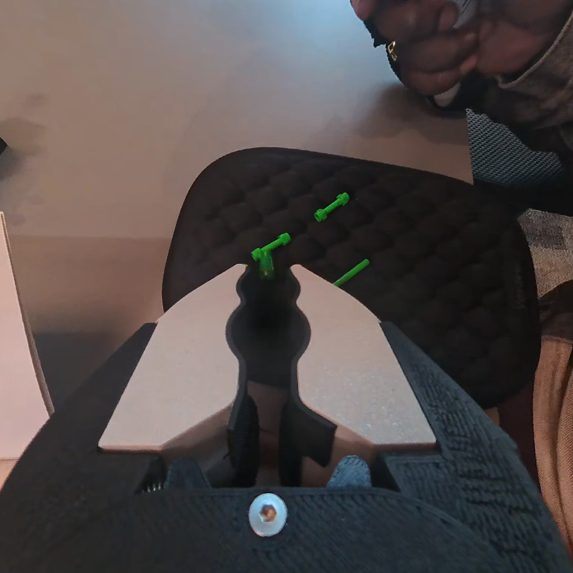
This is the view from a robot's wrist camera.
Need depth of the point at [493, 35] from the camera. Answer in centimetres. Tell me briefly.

About 17.5 cm from the camera.

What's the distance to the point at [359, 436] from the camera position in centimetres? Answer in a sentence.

The depth is 6.4 cm.

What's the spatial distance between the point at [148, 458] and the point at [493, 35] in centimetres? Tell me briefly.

~23.9 cm

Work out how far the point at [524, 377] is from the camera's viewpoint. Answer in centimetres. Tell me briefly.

Depth: 15.0 cm.

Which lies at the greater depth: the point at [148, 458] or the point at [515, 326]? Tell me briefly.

The point at [515, 326], by depth.

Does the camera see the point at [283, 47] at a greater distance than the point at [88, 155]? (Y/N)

Y

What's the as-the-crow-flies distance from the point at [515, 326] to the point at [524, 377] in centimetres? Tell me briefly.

Estimated: 2.2 cm.

